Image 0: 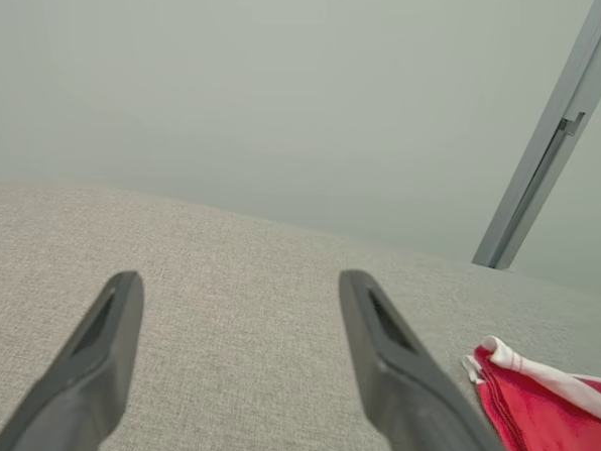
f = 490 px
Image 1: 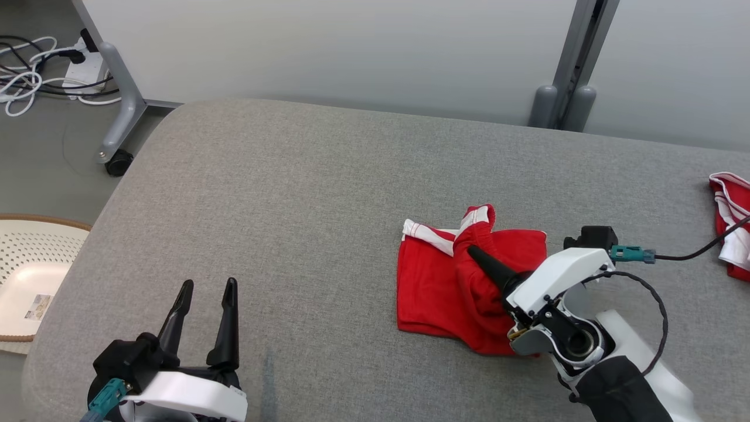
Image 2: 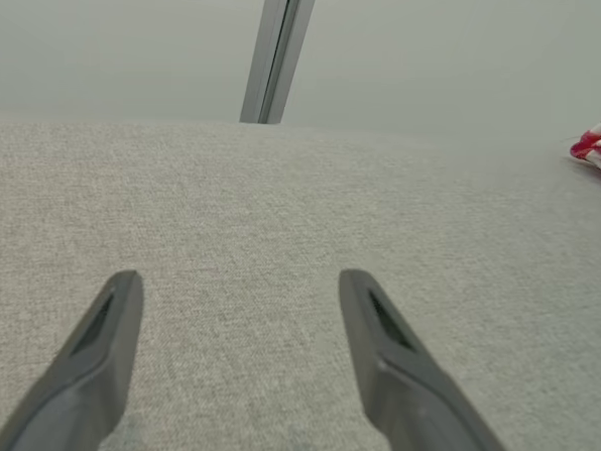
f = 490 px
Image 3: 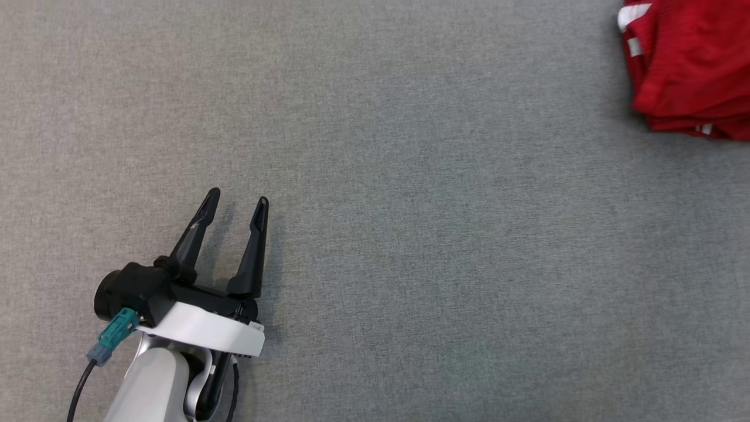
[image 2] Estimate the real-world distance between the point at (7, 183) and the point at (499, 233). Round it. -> About 24 cm
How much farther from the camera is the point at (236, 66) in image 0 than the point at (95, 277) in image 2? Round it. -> 54 cm
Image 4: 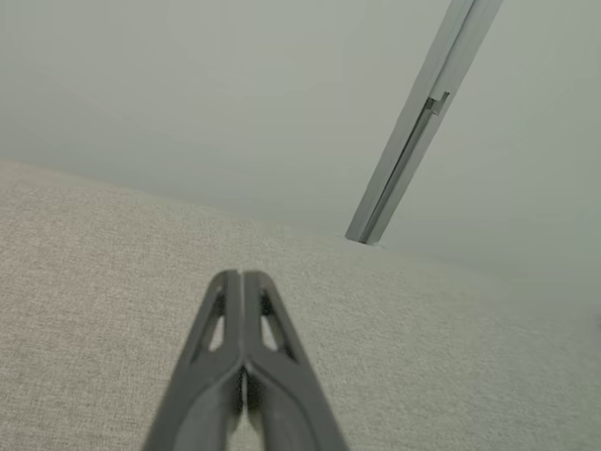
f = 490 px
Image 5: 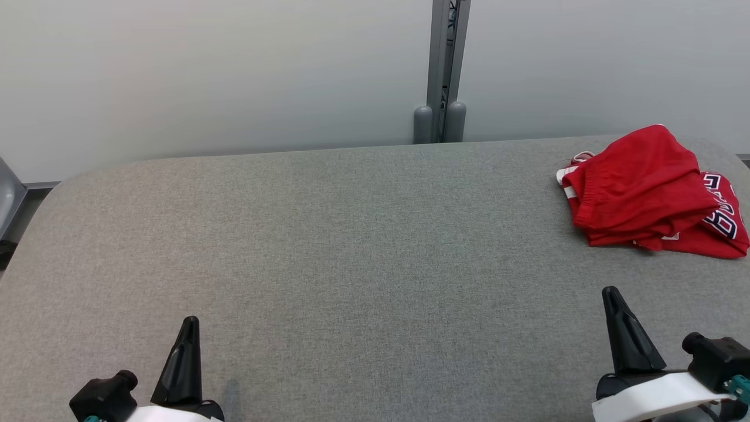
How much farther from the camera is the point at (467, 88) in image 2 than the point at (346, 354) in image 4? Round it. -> 50 cm
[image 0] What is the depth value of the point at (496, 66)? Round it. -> About 71 cm
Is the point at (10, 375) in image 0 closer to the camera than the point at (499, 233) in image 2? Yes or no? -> Yes
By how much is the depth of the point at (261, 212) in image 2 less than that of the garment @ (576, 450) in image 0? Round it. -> 4 cm
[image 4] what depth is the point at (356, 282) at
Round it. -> About 41 cm
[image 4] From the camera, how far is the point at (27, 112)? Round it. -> About 67 cm
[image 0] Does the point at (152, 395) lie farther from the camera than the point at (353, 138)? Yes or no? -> No
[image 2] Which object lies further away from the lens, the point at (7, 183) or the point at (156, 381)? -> The point at (7, 183)
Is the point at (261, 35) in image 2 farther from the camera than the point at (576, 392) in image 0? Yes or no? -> Yes
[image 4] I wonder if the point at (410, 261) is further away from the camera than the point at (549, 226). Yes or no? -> No
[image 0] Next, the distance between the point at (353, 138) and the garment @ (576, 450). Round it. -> About 55 cm
